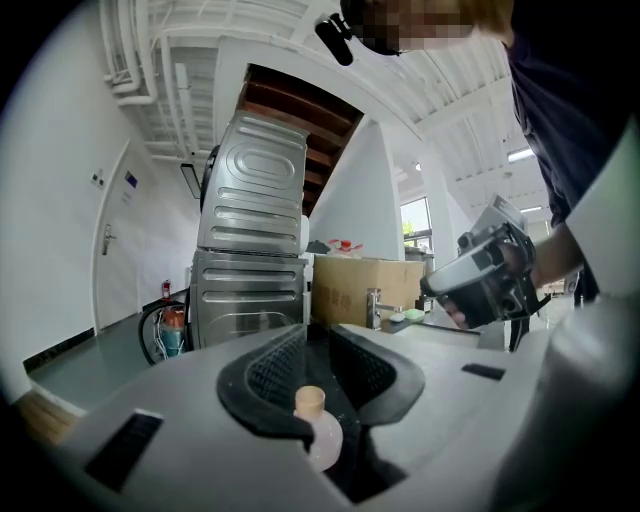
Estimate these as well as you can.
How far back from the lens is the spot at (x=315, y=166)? Close to 69.8 in.
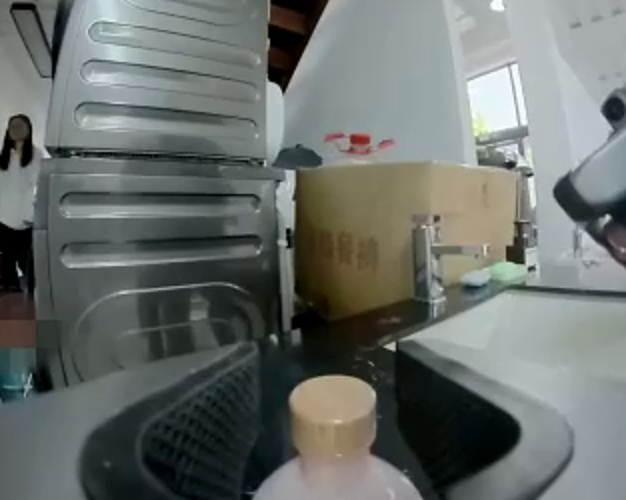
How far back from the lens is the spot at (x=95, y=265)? Close to 20.5 in.
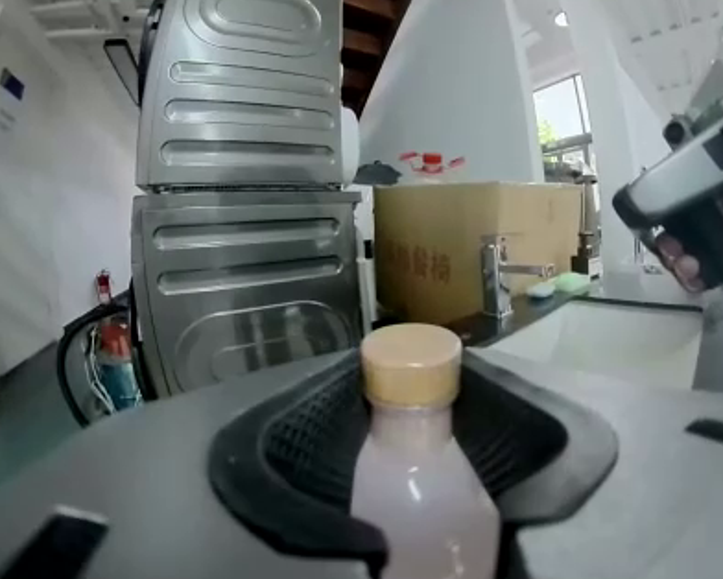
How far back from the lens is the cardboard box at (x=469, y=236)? Close to 24.8 in.
